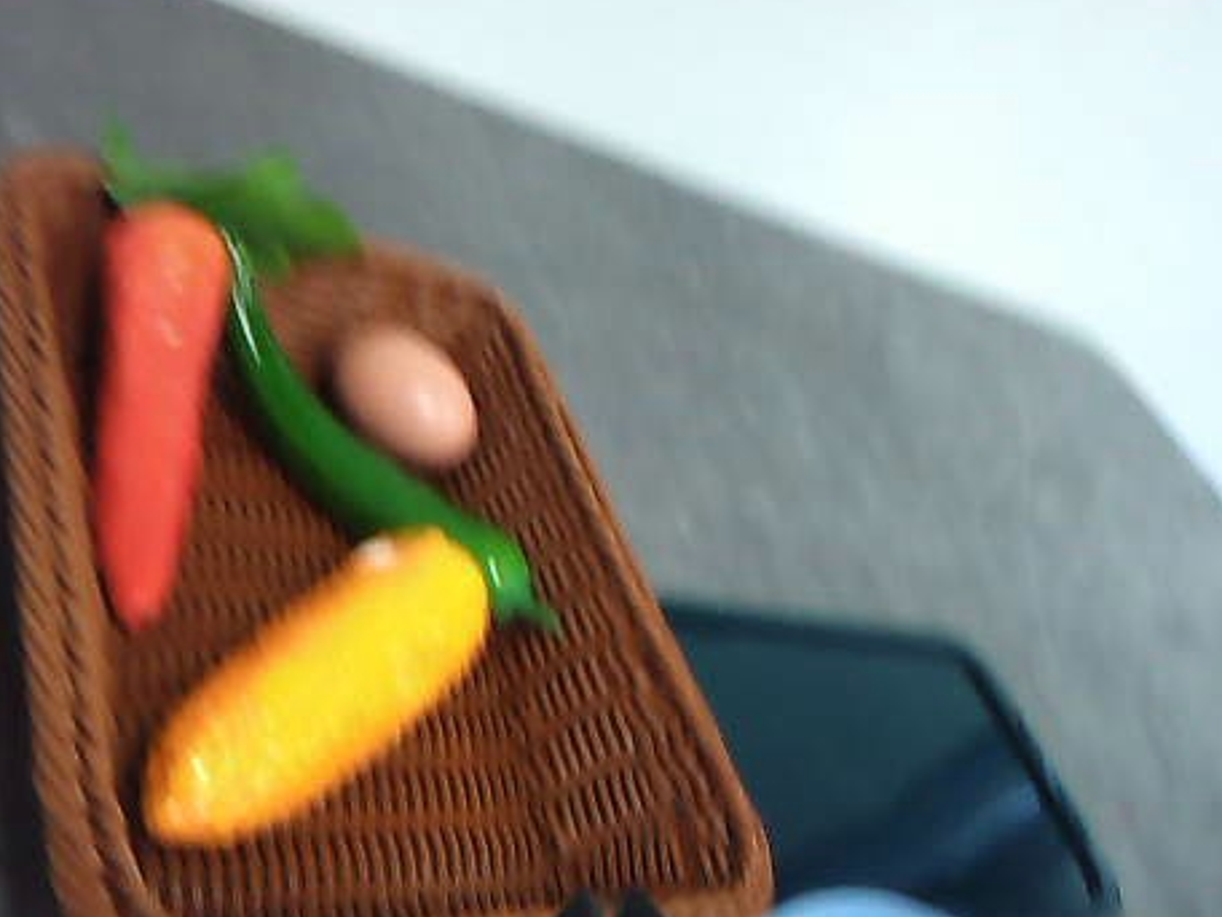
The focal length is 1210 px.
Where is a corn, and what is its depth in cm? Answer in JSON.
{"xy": [314, 682], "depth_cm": 32.0}
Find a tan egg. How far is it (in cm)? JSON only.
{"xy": [405, 398], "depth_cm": 44.3}
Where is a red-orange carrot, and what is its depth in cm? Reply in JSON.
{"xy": [159, 403], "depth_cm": 36.5}
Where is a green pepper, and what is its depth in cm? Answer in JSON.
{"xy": [360, 470], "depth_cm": 41.5}
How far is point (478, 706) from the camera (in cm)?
41.1
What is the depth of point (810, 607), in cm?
58.8
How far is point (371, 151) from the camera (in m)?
0.646
